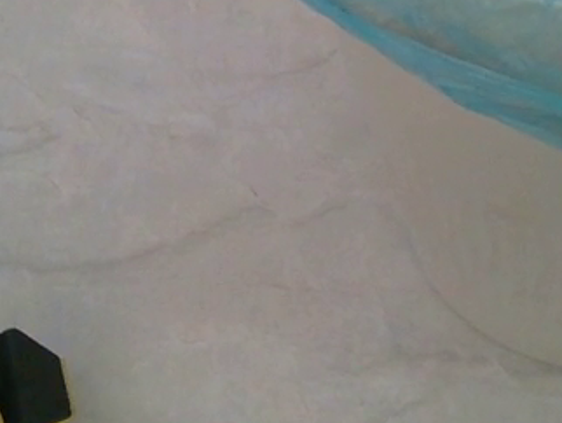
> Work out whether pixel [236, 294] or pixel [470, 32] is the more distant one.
Pixel [236, 294]
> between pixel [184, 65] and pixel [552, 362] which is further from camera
Pixel [184, 65]
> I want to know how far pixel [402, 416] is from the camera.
39.6 centimetres
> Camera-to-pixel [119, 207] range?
52.1 centimetres
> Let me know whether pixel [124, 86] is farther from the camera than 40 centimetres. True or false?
True
